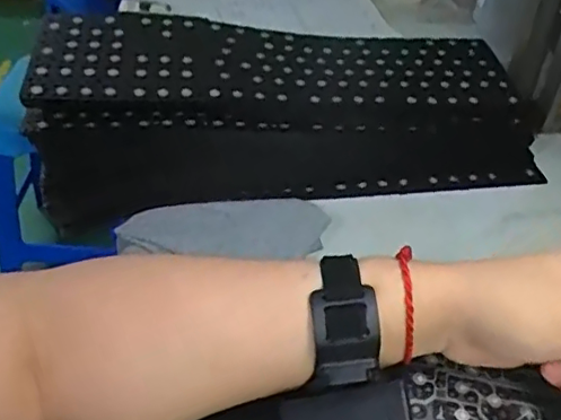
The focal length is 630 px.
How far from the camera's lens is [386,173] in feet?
1.876

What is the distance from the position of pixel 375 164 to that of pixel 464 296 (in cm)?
24.7

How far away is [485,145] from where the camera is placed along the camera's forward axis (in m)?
0.581

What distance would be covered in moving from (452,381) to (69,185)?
13.38 inches

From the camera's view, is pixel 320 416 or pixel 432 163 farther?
pixel 432 163

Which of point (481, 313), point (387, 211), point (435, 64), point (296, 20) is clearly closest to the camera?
point (481, 313)

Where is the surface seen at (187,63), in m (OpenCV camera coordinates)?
(-0.084, -0.132, 0.569)

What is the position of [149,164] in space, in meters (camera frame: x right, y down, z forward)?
(-0.113, -0.039, 0.544)

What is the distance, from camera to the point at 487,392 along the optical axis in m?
0.377

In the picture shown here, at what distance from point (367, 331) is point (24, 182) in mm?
1437

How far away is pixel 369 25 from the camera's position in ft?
2.601

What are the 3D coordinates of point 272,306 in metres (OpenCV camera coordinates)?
(-0.004, 0.053, 0.345)

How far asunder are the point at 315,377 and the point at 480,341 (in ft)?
0.306

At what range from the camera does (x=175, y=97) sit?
0.542 metres

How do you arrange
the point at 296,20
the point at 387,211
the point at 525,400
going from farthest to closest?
the point at 296,20, the point at 387,211, the point at 525,400

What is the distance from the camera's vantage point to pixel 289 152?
54.9cm

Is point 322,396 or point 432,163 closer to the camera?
point 322,396

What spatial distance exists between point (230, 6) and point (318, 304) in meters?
0.629

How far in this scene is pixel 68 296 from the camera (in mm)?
352

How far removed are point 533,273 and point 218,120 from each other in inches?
11.93

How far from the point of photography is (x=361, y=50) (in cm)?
63.7

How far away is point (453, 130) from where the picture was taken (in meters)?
0.573

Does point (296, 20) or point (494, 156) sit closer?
point (494, 156)
